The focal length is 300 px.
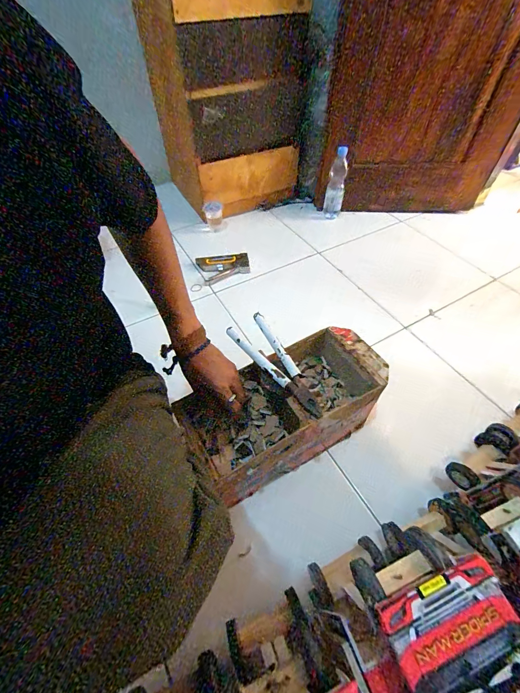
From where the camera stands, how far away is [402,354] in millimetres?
827

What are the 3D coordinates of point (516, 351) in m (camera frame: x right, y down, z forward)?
(0.707, 0.012, 0.836)

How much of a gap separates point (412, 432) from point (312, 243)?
693 mm

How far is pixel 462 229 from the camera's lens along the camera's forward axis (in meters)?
1.202

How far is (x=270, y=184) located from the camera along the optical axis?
1.121 metres

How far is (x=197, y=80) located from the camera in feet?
2.899

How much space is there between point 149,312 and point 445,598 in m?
0.832

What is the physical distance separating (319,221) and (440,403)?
770mm

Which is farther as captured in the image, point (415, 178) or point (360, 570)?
point (415, 178)

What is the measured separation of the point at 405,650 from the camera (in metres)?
0.219

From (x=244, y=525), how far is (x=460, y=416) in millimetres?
551

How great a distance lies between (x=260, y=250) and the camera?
1.086 m

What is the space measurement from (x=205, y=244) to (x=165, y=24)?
56.7 centimetres

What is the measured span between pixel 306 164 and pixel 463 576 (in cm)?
121.8

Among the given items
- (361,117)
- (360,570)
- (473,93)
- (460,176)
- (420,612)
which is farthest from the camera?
(460,176)

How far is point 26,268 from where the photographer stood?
38.1 cm

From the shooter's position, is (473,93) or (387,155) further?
(387,155)

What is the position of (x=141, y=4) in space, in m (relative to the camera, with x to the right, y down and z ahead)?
(-0.297, -0.861, 0.762)

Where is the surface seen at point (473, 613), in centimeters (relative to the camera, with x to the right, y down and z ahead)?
(16.3, 20.3, 23.1)

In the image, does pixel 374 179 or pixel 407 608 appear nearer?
pixel 407 608

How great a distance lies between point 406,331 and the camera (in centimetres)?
83.2

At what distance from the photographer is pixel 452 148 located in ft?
3.116

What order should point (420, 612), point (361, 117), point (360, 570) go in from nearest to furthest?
1. point (420, 612)
2. point (360, 570)
3. point (361, 117)
